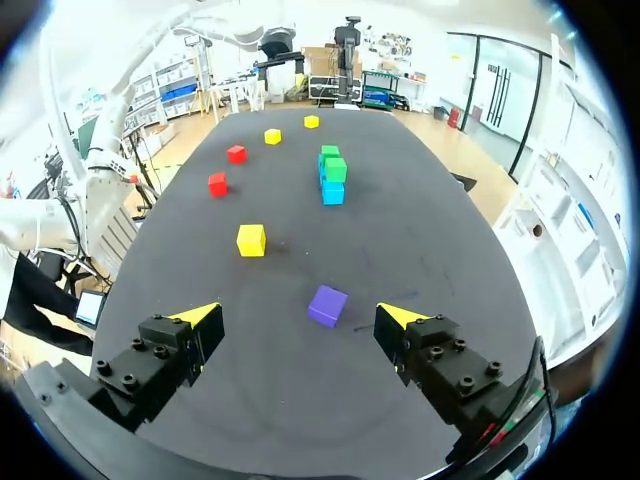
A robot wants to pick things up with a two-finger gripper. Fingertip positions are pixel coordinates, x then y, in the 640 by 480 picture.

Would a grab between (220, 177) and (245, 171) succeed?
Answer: No

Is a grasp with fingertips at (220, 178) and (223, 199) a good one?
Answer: Yes

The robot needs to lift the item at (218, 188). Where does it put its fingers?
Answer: [[207, 191], [233, 185]]

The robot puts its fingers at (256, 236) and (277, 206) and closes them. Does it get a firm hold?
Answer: No

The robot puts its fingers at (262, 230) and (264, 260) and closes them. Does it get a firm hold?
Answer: Yes

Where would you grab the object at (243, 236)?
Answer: [[235, 245], [273, 245]]

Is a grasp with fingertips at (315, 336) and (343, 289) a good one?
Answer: Yes

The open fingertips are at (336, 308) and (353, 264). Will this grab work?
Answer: No

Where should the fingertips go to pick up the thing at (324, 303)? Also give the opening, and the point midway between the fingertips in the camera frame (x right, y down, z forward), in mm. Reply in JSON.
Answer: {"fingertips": [[305, 300], [349, 320]], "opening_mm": 52, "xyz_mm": [22, 82, 214]}

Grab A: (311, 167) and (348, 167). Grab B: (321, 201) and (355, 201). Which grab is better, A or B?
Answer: A

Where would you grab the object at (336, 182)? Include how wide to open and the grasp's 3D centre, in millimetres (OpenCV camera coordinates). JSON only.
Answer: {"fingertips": [[318, 174], [347, 174]], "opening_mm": 50, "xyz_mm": [44, -99, 346]}

